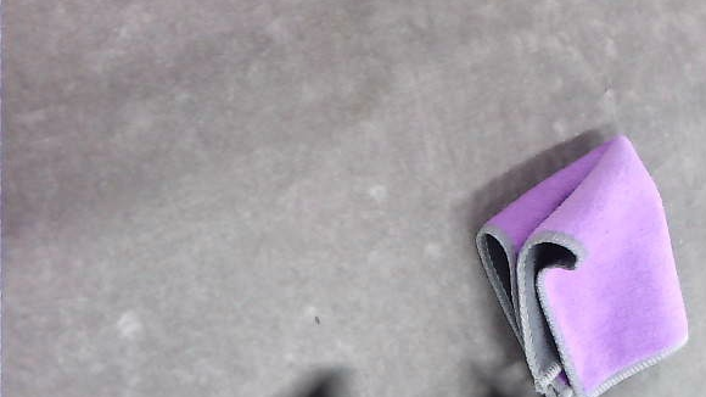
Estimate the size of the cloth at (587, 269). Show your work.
Physical span ≈ 13.8 cm
Edge pixels: (548, 178), (633, 373)
Apparent span = √((633 - 548)² + (373 - 178)²) = 213 px
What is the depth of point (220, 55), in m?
0.247
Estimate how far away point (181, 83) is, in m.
0.240
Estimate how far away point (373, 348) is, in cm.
28.4
